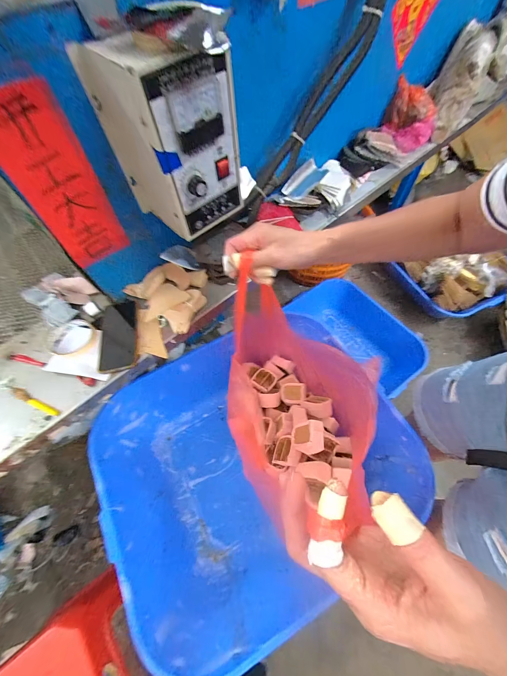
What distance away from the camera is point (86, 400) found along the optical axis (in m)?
0.48

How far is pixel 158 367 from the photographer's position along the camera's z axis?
60.2 cm

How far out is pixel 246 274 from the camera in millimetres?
331

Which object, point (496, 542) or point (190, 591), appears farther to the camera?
point (190, 591)

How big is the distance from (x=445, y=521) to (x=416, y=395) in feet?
0.80

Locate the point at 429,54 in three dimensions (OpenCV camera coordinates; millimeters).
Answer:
(520, -838, 765)

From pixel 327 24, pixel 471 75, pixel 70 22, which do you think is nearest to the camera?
pixel 70 22

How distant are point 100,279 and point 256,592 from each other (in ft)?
2.23

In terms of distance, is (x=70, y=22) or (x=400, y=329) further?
(x=400, y=329)

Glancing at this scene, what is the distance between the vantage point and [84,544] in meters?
0.96

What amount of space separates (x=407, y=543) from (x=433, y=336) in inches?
58.21

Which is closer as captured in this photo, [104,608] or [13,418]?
[13,418]

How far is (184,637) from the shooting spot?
422mm

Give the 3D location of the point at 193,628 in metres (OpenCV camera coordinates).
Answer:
(-0.101, 0.490, 0.435)

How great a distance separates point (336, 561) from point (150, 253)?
564 millimetres

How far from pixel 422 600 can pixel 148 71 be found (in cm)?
48.8

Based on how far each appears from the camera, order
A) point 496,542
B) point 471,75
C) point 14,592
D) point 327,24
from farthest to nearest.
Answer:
point 14,592 → point 471,75 → point 327,24 → point 496,542

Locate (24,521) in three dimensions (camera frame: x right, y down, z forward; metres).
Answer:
(-0.852, 0.681, 0.960)

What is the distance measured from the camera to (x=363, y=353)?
129.2cm

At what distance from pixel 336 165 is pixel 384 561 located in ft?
2.92

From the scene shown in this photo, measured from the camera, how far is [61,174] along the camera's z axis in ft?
1.21

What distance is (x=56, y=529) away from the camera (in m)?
0.96

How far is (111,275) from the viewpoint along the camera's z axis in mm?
534
